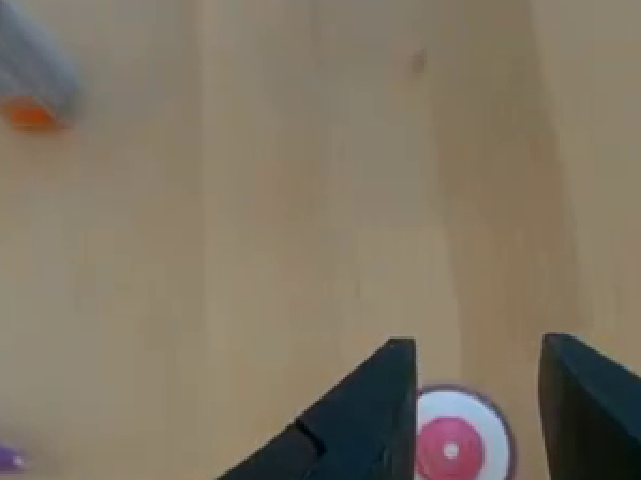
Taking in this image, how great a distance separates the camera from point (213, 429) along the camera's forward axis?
255mm

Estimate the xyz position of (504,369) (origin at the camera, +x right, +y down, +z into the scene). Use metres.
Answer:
(0.067, 0.047, 0.246)

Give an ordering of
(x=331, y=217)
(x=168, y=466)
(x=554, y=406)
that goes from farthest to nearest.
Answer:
1. (x=331, y=217)
2. (x=168, y=466)
3. (x=554, y=406)

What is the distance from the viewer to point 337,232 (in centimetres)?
27.2

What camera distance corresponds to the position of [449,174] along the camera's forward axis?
273mm

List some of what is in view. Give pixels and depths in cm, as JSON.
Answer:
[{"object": "standing pink bottle", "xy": [455, 459], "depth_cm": 23.7}]

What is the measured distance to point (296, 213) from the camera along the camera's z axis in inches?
10.92

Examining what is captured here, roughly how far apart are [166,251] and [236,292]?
0.111 ft

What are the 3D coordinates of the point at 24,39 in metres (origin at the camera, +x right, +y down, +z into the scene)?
(-0.110, -0.075, 0.272)

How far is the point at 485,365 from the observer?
0.247 metres

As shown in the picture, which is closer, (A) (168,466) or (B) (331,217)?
(A) (168,466)

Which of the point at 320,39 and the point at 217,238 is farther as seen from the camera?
the point at 320,39

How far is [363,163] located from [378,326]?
0.067m

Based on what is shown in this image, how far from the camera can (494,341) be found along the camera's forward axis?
249 millimetres

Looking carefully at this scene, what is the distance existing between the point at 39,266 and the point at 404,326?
14.7cm

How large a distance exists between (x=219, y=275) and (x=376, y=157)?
0.254 ft

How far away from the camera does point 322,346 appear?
259mm

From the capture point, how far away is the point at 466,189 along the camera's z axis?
270 millimetres
